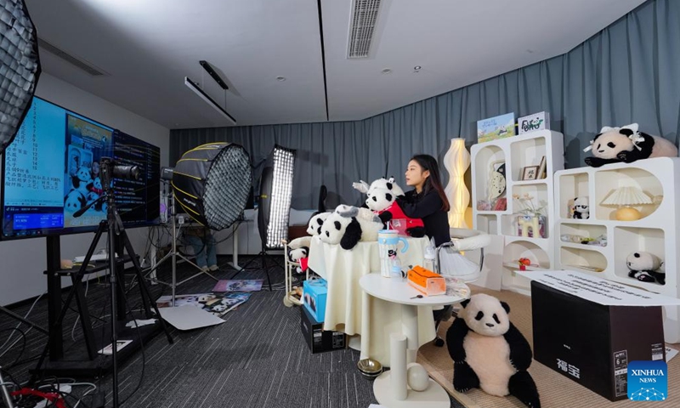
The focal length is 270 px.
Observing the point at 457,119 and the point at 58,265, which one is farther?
the point at 457,119

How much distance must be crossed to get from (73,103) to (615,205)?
548cm

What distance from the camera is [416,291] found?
1135 mm

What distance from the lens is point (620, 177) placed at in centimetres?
212

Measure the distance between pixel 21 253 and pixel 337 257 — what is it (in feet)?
10.9

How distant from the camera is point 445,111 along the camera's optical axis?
349cm

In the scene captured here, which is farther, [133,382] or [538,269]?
[538,269]

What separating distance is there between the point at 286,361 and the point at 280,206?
1831 mm

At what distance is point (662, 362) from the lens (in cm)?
121

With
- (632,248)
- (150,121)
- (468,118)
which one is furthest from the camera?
(150,121)

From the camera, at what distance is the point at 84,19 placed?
78.4 inches

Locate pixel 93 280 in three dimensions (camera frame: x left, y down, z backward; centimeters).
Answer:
(302, 94, -328)

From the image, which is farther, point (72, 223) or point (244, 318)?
point (244, 318)

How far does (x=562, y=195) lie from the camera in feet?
7.86

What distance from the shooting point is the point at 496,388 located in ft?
4.00

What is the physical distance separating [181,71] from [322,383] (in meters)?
3.10

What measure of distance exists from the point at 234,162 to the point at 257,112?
7.50 feet

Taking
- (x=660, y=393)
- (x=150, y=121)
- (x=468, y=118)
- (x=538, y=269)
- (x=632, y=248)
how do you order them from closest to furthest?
(x=660, y=393), (x=632, y=248), (x=538, y=269), (x=468, y=118), (x=150, y=121)

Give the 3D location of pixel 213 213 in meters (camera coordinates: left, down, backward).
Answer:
(0.88, 0.07, -1.88)

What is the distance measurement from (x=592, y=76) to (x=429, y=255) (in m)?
2.45

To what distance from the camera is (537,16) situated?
6.71 feet

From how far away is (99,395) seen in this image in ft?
4.09

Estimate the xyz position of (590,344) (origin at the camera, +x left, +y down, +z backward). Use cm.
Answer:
(-111, 62, -119)
